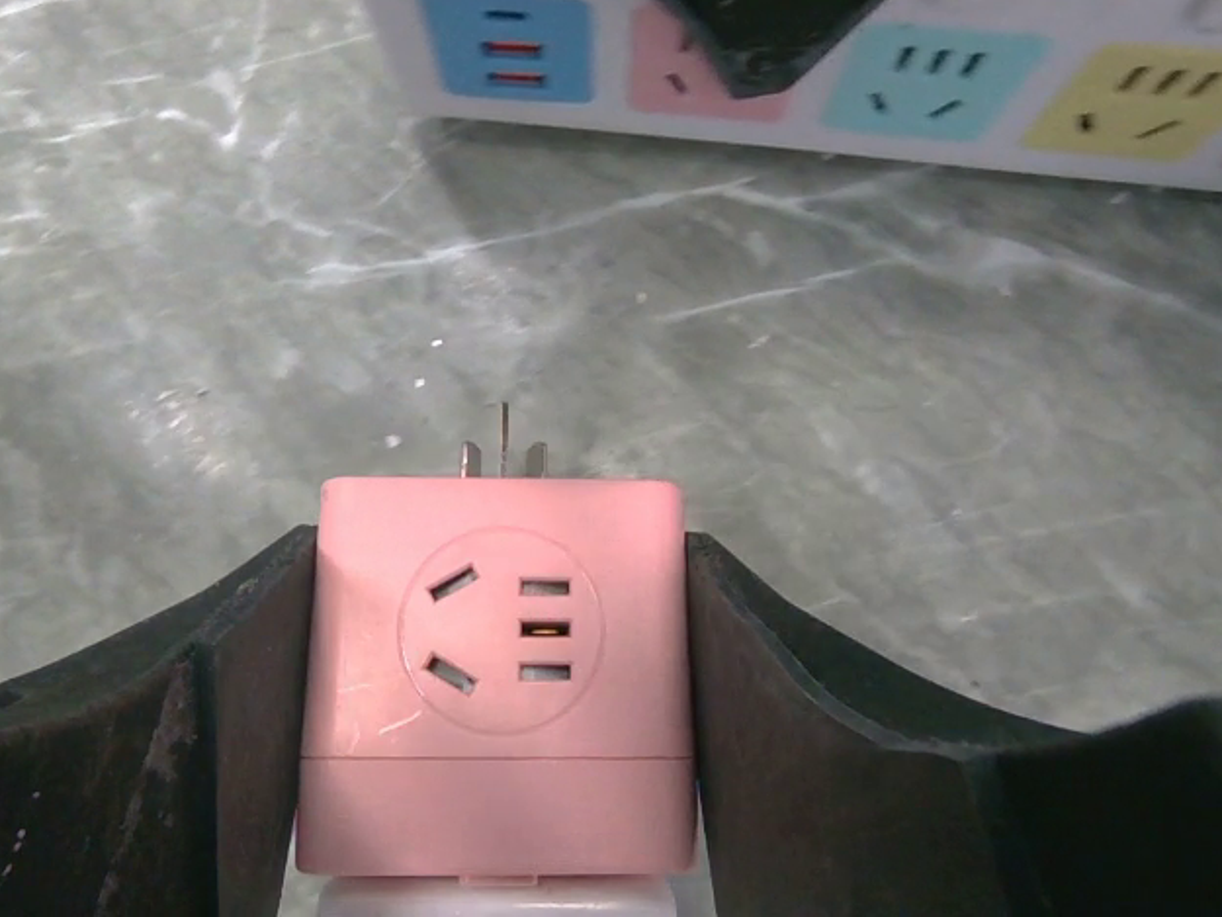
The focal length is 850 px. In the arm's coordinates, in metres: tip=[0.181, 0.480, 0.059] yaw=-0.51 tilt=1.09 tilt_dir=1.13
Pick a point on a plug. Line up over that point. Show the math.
Plug: pixel (497, 683)
Going straight down, the gripper lands at: (506, 550)
Offset right in the image ≈ 0.005 m
Offset up in the image ≈ -0.020 m
Image right, in the arm's axes = (cos(yaw), sin(yaw)) = (cos(-0.51), sin(-0.51)) = (0.873, -0.488)
Image up, in the arm's axes = (-sin(yaw), cos(yaw)) = (0.488, 0.873)
Move = offset right × image right + offset up × image up = 0.005 × (0.873, -0.488) + (-0.020) × (0.488, 0.873) = (-0.005, -0.020) m
Target = tip + move = (0.181, 0.480) + (-0.005, -0.020) = (0.176, 0.460) m
Length of the move = √((-0.005)² + (-0.020)²) = 0.021 m
Lined up before the move (within 0.02 m)? 0.021 ≥ 0.02, so no
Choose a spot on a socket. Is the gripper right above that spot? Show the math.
Socket: pixel (929, 85)
Going straight down, the gripper lands at: (506, 550)
Offset right in the image ≈ 0.083 m
Offset up in the image ≈ 0.092 m
Image right, in the arm's axes = (cos(yaw), sin(yaw)) = (cos(-0.51), sin(-0.51)) = (0.873, -0.488)
Image up, in the arm's axes = (-sin(yaw), cos(yaw)) = (0.488, 0.873)
Move = offset right × image right + offset up × image up = 0.083 × (0.873, -0.488) + 0.092 × (0.488, 0.873) = (0.117, 0.040) m
Target = tip + move = (0.181, 0.480) + (0.117, 0.040) = (0.298, 0.520) m
Length of the move = √(0.117² + 0.040²) = 0.124 m
Lined up (within 0.02 m)? 0.124 ≥ 0.02, so no
